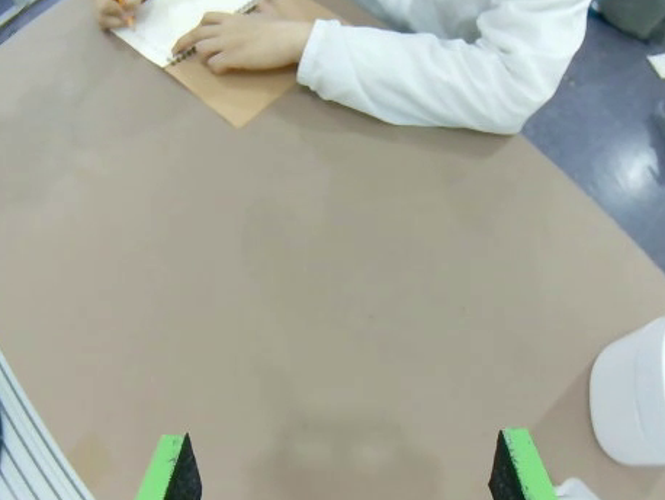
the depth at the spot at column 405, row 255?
about 52.0 cm
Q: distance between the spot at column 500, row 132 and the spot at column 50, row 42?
about 62.2 cm
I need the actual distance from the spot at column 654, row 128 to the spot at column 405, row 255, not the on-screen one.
about 168.8 cm
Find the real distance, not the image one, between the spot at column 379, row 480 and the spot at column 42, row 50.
about 70.5 cm
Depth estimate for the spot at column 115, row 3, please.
about 60.3 cm
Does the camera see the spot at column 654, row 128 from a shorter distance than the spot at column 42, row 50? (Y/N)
N
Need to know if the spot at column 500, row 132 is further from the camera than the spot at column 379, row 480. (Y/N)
Y
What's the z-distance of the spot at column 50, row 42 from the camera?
about 64.8 cm
